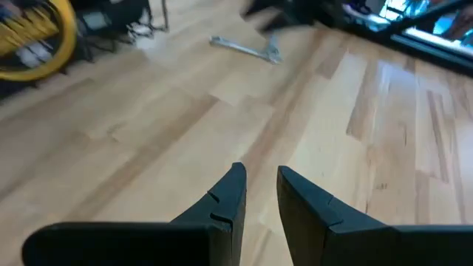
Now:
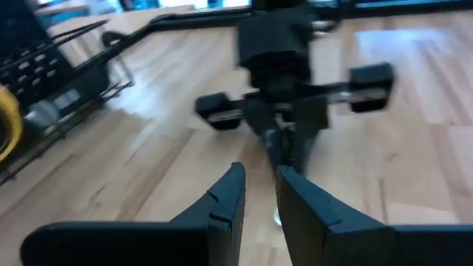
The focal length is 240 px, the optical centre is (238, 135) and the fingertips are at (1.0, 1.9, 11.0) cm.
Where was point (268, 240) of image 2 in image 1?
[267, 220]
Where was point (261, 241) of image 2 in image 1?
[261, 221]
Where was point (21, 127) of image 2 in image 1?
[74, 38]
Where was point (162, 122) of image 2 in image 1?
[185, 78]
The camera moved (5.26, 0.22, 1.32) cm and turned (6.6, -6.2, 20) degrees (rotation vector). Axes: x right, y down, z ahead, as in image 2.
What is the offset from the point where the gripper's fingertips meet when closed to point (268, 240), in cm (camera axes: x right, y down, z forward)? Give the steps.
Match in image 1: (267, 220)
Lens distortion: small
Without the rotation = (267, 220) rotated by (-6.6, 6.2, -20) degrees = (330, 234)
Disparity in x = 330 − 268 = 62 px
Pixels from centre = 330 − 238 = 92 px
Depth = (focal length × move right − pixels from centre × move ahead) ÷ disparity = (240 × 5.26 − 92 × 1.32) ÷ 62 = (1262.4 − 121.44) ÷ 62 = 1140.96 ÷ 62 = 18.4 cm
Right of the camera = (x − centre x) × depth ÷ focal length = (268 − 238) × 18.4 ÷ 240 = 2.3 cm
Down from the camera = (y − centre y) × depth ÷ focal length = (240 − 135) × 18.4 ÷ 240 = 8.0 cm
Offset = (right, down, depth) − fingertips = (2.3, 8.0, 18.4) − (1.0, 1.9, 11.0) = (1.3, 6.1, 7.4) cm
Between the fingers? no
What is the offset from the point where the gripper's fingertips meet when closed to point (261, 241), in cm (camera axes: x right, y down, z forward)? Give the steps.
Match in image 1: (261, 221)
Lens distortion: small
Without the rotation = (261, 221) rotated by (-6.6, 6.2, -20) degrees = (324, 237)
Disparity in x = 324 − 261 = 63 px
Pixels from centre = 324 − 238 = 86 px
Depth = (focal length × move right − pixels from centre × move ahead) ÷ disparity = (240 × 5.26 − 86 × 1.32) ÷ 63 = (1262.4 − 113.52) ÷ 63 = 1148.88 ÷ 63 = 18.2 cm
Right of the camera = (x − centre x) × depth ÷ focal length = (261 − 238) × 18.2 ÷ 240 = 1.7 cm
Down from the camera = (y − centre y) × depth ÷ focal length = (241 − 135) × 18.2 ÷ 240 = 8.0 cm
Offset = (right, down, depth) − fingertips = (1.7, 8.0, 18.2) − (1.0, 1.9, 11.0) = (0.7, 6.1, 7.2) cm
Between the fingers? no
